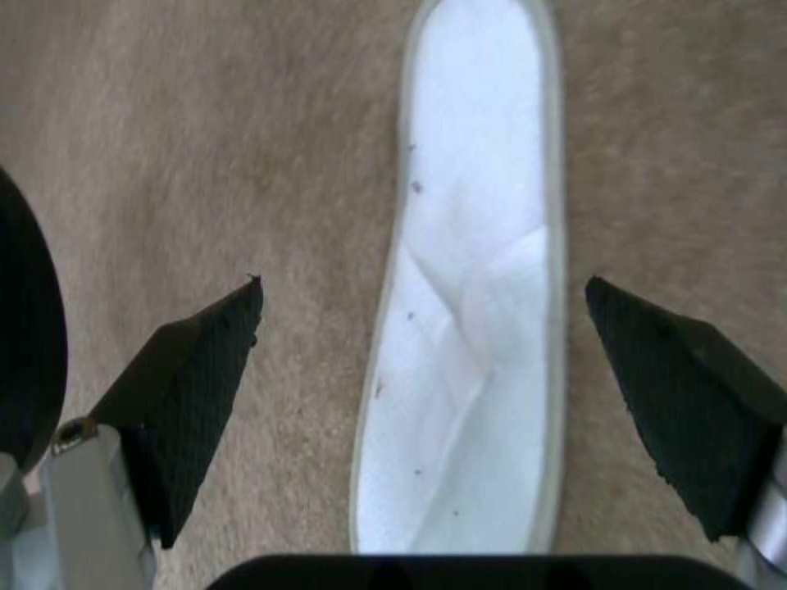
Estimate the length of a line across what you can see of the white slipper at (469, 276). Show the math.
Real span ≈ 8.9 cm
Edges: (386, 274), (564, 280)
Apparent span = √((564 − 386)² + (280 − 274)²) = 178 px
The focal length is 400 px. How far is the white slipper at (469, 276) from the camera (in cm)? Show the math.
Depth = focal length × real span ÷ apparent span = 400 × 8.9 ÷ 178 = 20.0 cm
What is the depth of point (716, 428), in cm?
7.5
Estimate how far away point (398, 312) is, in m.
0.21
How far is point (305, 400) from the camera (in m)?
0.26
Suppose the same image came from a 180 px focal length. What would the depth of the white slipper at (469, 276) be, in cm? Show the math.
Depth = focal length × real span ÷ apparent span = 180 × 8.9 ÷ 178 = 9.0 cm
